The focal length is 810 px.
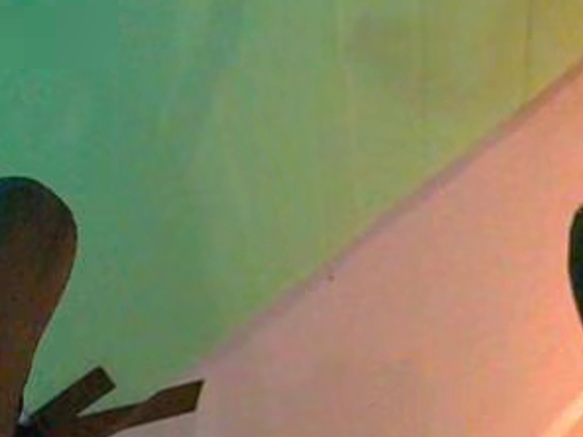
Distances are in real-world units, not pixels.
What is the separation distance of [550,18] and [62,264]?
0.348 metres

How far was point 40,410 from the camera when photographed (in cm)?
27.7

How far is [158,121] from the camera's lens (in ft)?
0.812

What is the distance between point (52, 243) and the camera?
0.094 metres

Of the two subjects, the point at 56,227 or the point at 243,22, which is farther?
the point at 243,22

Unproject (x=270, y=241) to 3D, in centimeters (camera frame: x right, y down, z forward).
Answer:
(-0.9, 0.9, 32.1)

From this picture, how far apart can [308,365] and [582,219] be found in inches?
12.15

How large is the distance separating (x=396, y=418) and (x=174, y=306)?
26.2cm

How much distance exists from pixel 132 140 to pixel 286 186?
0.081m

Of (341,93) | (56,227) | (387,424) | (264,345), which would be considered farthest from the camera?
(387,424)

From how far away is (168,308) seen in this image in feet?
0.974

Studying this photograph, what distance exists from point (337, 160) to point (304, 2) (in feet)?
0.253

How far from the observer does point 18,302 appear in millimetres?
83

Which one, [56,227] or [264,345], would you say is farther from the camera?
[264,345]

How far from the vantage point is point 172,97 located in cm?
24.7

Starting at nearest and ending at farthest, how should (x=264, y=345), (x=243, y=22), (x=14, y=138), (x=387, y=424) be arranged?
(x=14, y=138) < (x=243, y=22) < (x=264, y=345) < (x=387, y=424)

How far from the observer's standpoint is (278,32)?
0.264m

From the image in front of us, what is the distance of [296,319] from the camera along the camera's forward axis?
1.208ft

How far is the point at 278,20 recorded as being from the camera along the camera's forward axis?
261mm

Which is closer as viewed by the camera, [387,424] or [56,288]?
[56,288]

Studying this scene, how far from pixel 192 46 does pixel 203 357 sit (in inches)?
5.53

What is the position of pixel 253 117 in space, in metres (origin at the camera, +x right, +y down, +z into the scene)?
(-0.013, -0.035, 0.276)

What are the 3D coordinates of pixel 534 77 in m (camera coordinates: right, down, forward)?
(0.124, -0.072, 0.413)
